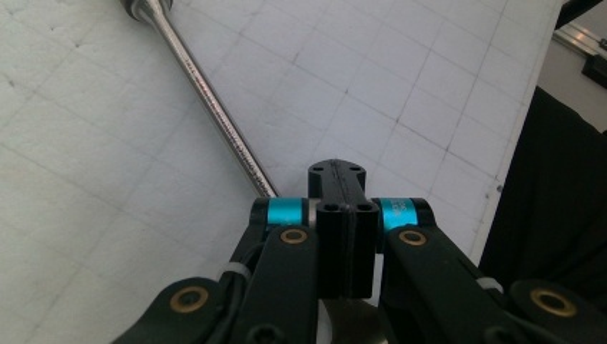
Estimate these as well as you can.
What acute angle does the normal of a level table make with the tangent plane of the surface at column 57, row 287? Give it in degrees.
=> roughly 90 degrees
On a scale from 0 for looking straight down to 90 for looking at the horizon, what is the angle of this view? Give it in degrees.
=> roughly 15 degrees
